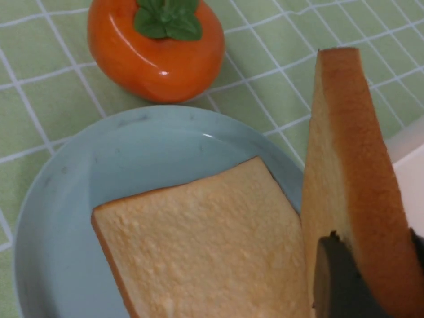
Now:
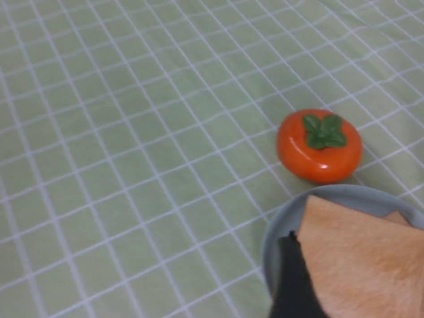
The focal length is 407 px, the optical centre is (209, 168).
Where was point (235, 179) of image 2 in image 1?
[9, 80]
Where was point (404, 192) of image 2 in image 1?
[271, 129]
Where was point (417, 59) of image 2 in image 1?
out of view
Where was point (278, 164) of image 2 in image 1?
[91, 64]
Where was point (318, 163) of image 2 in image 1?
[153, 65]
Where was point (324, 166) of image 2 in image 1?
[162, 72]
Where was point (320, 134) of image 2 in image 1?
[162, 16]
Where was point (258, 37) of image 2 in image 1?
out of view
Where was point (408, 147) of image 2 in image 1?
[284, 68]
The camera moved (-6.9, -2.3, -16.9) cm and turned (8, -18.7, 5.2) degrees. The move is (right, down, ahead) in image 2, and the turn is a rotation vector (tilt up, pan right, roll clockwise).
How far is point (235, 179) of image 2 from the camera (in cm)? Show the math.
Same point in image 1: (9, 80)
Lens distortion: small
Without the rotation = (9, 80) rotated by (-8, 18.7, -5.2) degrees = (154, 155)
Shift in x = 154 - 235 = -81 px
Pixels from centre = 154 - 209 = -55 px
Depth = (focal length · move right - pixels from centre · move ahead) / shift = (407 · (-6.9) - (-55) · (-16.9)) / (-81) = (-2808.3 - 929.5) / (-81) = -3737.8 / (-81) = 46.1 cm
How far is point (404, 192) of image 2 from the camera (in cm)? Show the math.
Same point in image 1: (271, 129)
Lens distortion: small
Without the rotation = (271, 129) rotated by (-8, 18.7, -5.2) degrees = (417, 173)
Shift in y = 173 - 192 = -19 px
Pixels from centre = 173 - 168 = 5 px
Depth = (focal length · move down - pixels from centre · move ahead) / shift = (407 · (-2.3) - 5 · (-16.9)) / (-19) = (-936.1 - (-84.5)) / (-19) = -851.6 / (-19) = 44.8 cm
